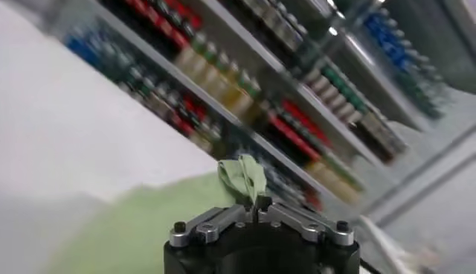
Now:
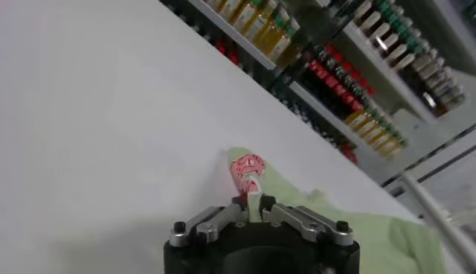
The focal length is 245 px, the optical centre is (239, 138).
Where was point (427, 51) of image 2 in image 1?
[370, 108]
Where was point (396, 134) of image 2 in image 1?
[352, 179]
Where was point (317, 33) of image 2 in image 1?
[273, 95]
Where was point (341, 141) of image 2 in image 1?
[304, 187]
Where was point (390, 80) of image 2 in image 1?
[341, 132]
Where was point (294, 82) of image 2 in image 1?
[257, 134]
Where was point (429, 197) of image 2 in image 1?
[385, 240]
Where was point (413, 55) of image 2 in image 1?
[359, 112]
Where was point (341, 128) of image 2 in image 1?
[302, 175]
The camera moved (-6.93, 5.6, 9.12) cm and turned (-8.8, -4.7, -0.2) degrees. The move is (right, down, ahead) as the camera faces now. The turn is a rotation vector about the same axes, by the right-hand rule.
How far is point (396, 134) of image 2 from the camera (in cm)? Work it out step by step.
Match in image 1: (352, 179)
Lens distortion: small
Corrected for the turn = (352, 179) rotated by (8.8, 4.7, 0.2) degrees = (375, 142)
Disparity in x = 375 − 396 = -21 px
Pixels from centre = 375 − 239 = 136 px
Depth = (focal length × move right − pixels from centre × move ahead) ÷ disparity = (245 × (-6.93) − 136 × 9.12) ÷ (-21) = (-1697.85 − 1240.32) ÷ (-21) = -2938.17 ÷ (-21) = 139.9 cm
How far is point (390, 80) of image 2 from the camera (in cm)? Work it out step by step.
Match in image 1: (341, 132)
Lens distortion: small
Corrected for the turn = (341, 132) rotated by (8.8, 4.7, 0.2) degrees = (367, 93)
Disparity in x = 367 − 390 = -23 px
Pixels from centre = 367 − 239 = 128 px
Depth = (focal length × move right − pixels from centre × move ahead) ÷ disparity = (245 × (-6.93) − 128 × 9.12) ÷ (-23) = (-1697.85 − 1167.36) ÷ (-23) = -2865.21 ÷ (-23) = 124.6 cm
